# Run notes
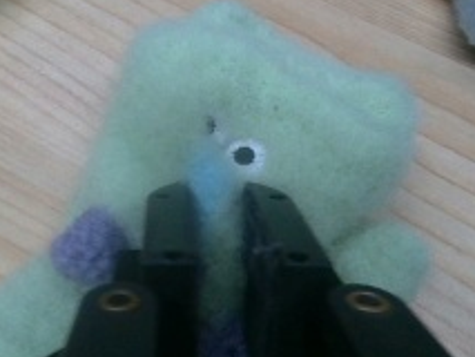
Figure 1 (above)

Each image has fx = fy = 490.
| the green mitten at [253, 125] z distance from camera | 9.4 cm |
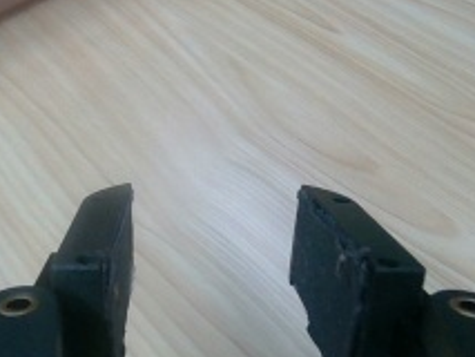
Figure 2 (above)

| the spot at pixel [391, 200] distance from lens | 22.3 cm |
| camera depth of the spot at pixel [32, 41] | 28.3 cm |
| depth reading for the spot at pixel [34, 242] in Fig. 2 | 20.6 cm |
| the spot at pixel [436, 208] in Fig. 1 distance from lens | 13.2 cm |
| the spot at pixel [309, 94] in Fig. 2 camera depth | 25.9 cm |
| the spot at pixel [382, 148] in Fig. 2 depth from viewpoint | 24.0 cm |
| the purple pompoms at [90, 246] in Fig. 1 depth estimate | 8.3 cm |
